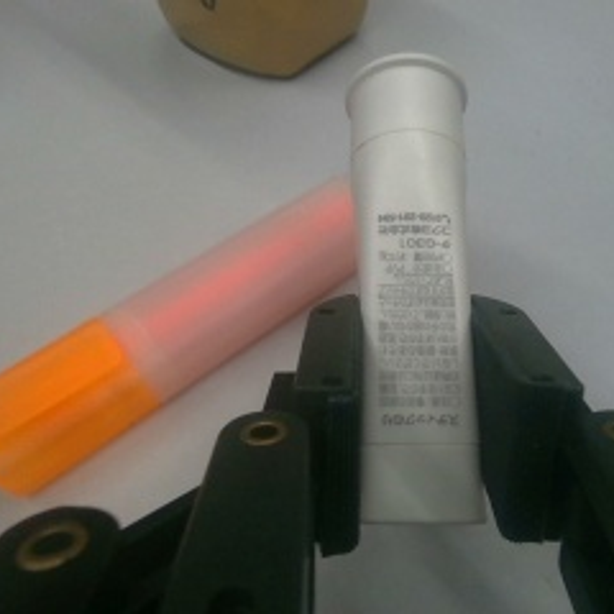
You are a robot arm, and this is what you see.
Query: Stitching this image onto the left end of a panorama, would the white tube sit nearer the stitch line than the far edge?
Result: Yes
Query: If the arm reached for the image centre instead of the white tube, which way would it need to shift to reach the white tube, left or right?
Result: Right
